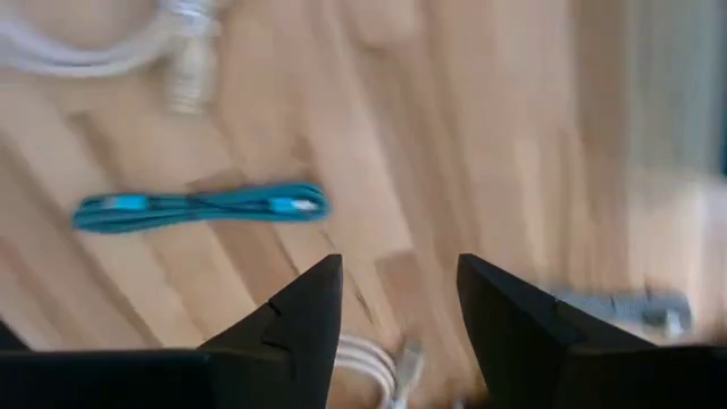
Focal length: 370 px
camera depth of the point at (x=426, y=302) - 30.0 centimetres
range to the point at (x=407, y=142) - 24.5 centimetres
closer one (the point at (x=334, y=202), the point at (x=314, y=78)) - the point at (x=314, y=78)
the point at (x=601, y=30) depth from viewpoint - 22.5 centimetres
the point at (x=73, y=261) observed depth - 26.5 centimetres
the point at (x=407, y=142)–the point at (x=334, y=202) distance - 6.5 centimetres
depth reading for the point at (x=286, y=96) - 22.8 centimetres
